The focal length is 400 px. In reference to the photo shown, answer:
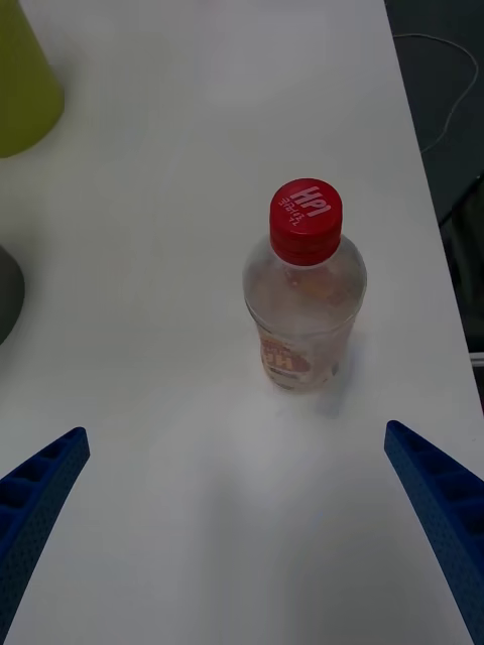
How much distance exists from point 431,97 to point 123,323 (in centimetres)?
165.3

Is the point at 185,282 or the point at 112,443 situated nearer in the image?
the point at 112,443

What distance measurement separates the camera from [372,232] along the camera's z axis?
38.8 centimetres

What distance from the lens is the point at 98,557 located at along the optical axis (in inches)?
12.53

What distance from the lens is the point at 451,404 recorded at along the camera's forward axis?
32.2 centimetres

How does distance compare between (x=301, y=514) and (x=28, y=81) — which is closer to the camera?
(x=301, y=514)

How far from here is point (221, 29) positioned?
52.7cm

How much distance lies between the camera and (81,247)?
431 millimetres

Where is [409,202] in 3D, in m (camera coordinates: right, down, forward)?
(0.170, -0.123, 0.395)

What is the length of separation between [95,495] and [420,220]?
0.393 metres

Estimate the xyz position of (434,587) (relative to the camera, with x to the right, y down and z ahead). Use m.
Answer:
(0.138, 0.188, 0.281)

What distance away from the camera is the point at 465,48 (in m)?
1.560

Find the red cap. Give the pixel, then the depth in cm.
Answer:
(303, 217), 15.9 cm

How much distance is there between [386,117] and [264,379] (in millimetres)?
323

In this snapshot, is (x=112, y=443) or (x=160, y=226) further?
(x=160, y=226)

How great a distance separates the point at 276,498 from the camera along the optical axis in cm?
31.5

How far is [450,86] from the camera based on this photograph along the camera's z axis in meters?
1.512

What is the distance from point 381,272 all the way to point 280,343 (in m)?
0.187
